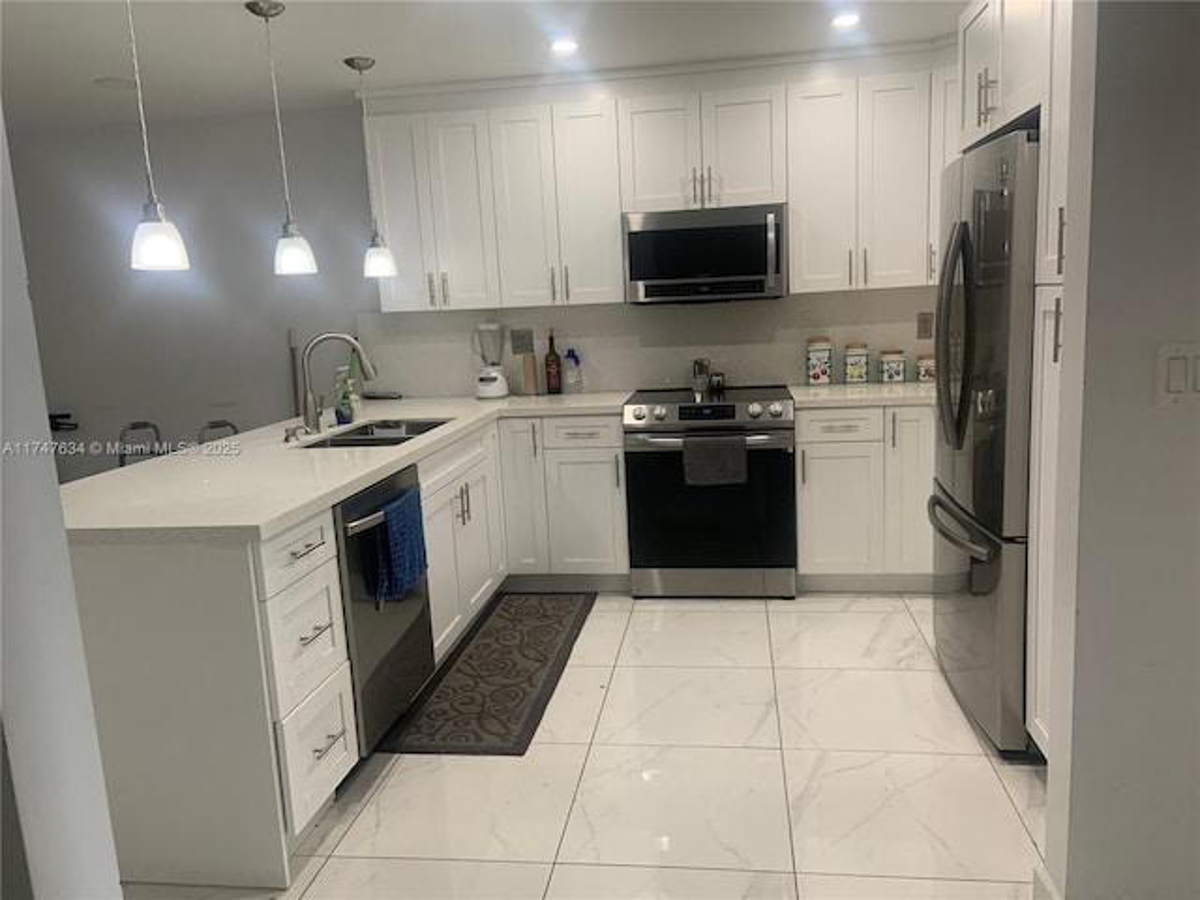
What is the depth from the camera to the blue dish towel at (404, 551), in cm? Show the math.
Opposite edges: (402, 493), (402, 598)
Physical size parallel to the image plane ≈ 33.0 cm
Size in the image = 598 − 493 = 105 px
Focal length ≈ 840 px
Distance from the camera = focal length × physical size / size in the image = 840 × 33.0 / 105 = 264.0 cm
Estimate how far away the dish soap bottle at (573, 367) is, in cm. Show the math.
Opposite edges: (571, 347), (573, 393)
Physical size parallel to the image plane ≈ 24.4 cm
Size in the image = √((573 − 571)² + (393 − 347)²) = 46 px
Distance from the camera = focal length × physical size / size in the image = 840 × 24.4 / 46 = 445.6 cm
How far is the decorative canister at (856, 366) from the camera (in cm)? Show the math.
Opposite edges: (856, 343), (856, 384)
Physical size parallel to the image plane ≈ 20.3 cm
Size in the image = 384 − 343 = 41 px
Distance from the camera = focal length × physical size / size in the image = 840 × 20.3 / 41 = 415.9 cm
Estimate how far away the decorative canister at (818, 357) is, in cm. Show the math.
Opposite edges: (819, 335), (818, 385)
Physical size parallel to the image plane ≈ 24.6 cm
Size in the image = √((819 − 818)² + (385 − 335)²) = 50 px
Distance from the camera = focal length × physical size / size in the image = 840 × 24.6 / 50 = 413.3 cm
